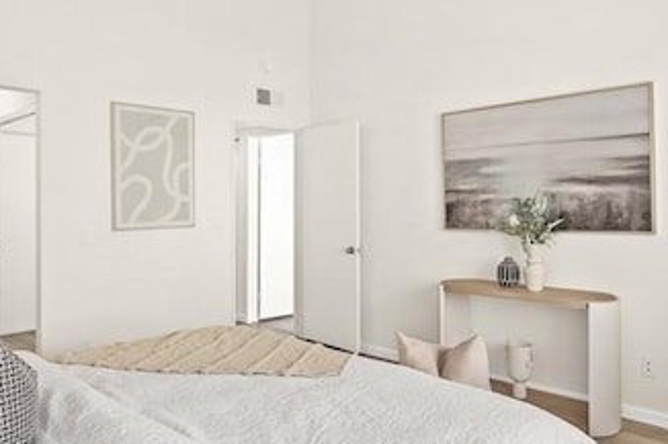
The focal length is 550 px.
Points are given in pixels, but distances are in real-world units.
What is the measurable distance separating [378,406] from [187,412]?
547mm

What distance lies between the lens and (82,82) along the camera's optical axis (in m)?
3.85

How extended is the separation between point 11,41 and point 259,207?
8.86 feet

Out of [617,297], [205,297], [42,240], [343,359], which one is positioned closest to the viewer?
[343,359]

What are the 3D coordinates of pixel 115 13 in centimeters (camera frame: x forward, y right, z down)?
(395, -144, -142)

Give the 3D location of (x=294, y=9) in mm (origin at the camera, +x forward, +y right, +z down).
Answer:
(4879, -318, -1867)

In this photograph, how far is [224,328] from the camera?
2.76 m

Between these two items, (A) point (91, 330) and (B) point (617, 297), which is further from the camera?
(A) point (91, 330)

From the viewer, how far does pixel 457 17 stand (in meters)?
3.90

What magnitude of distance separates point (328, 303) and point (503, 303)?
5.16 ft

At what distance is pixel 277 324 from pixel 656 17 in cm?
435

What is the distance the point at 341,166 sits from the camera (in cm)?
461

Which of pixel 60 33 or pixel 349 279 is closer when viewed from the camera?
pixel 60 33

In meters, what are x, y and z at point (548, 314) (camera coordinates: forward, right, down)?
(3.51, 1.43, 0.61)

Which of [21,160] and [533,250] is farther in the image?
[21,160]

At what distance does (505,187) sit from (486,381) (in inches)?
59.1

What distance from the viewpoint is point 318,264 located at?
15.9 ft

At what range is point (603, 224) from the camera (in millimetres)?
3185

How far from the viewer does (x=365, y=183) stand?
15.2 ft

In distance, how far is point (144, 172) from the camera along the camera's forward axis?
411 centimetres

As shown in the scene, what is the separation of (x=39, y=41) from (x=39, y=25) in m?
0.10

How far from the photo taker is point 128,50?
400 centimetres

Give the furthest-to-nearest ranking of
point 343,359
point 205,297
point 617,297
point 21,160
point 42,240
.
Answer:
point 21,160, point 205,297, point 42,240, point 617,297, point 343,359
